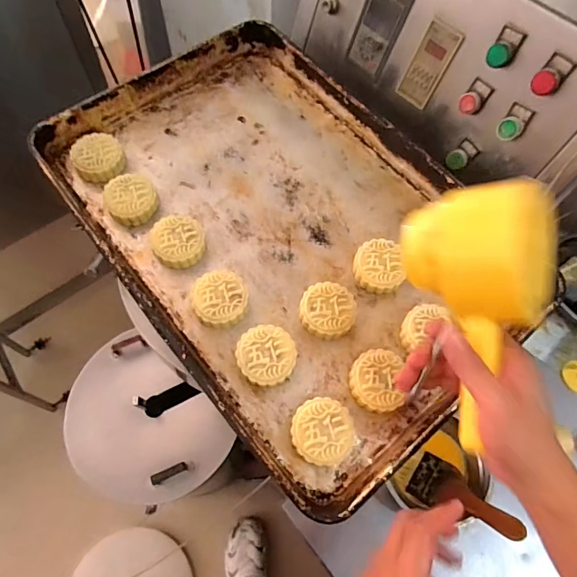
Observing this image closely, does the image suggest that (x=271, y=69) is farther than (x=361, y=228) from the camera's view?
Yes

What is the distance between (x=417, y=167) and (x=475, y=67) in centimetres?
14.3

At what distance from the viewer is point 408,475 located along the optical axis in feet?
2.086

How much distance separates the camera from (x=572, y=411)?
28.32 inches

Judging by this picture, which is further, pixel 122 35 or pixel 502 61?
pixel 122 35

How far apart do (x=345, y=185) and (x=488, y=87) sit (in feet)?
0.725

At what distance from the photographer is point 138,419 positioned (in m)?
0.955

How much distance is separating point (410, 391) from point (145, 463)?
0.775 meters

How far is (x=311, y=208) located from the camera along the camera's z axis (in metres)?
0.580

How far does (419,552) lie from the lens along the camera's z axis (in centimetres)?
32.1

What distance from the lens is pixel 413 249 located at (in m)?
0.347

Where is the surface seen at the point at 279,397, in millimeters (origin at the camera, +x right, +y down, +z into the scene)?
(-10, 124, 472)

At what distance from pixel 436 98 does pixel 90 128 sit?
0.494m

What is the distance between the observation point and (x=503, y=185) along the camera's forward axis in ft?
1.025

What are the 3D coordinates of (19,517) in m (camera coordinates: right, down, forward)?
(-0.935, 0.796, 1.451)

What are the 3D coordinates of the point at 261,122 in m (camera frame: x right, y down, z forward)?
(-0.040, -0.250, 0.629)

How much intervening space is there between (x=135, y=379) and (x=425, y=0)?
0.903 meters

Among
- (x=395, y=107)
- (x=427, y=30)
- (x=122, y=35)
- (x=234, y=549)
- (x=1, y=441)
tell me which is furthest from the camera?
(x=122, y=35)

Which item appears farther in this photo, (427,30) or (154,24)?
(154,24)

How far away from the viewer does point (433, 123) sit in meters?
0.617

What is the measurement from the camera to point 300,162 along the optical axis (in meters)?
0.604

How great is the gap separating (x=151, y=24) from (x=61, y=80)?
0.429m

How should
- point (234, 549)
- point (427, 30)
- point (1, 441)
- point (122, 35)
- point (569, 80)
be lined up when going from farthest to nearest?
point (122, 35) > point (1, 441) > point (234, 549) > point (427, 30) > point (569, 80)
